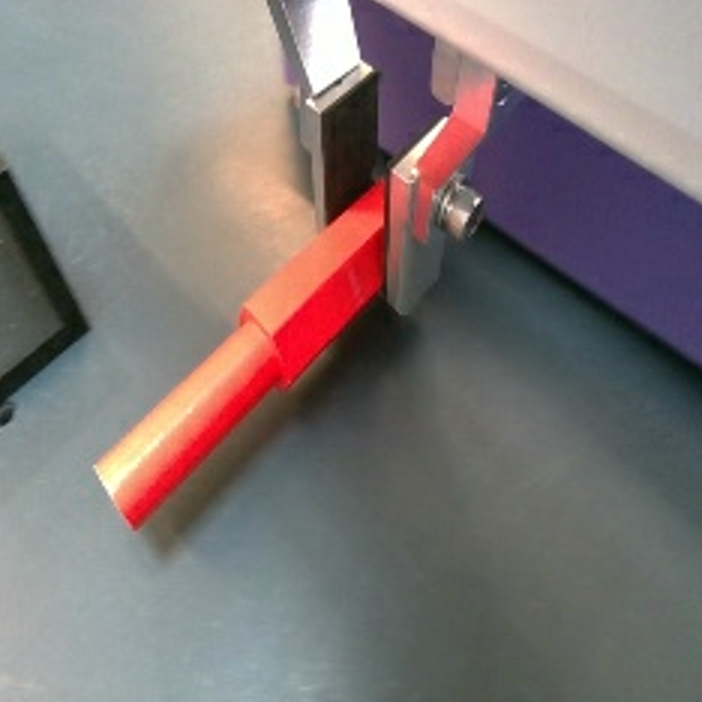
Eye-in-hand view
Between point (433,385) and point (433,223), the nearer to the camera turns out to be point (433,223).
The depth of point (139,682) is 10.8 cm.
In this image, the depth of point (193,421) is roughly 12.2 cm.
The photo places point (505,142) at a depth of 15.2 cm.
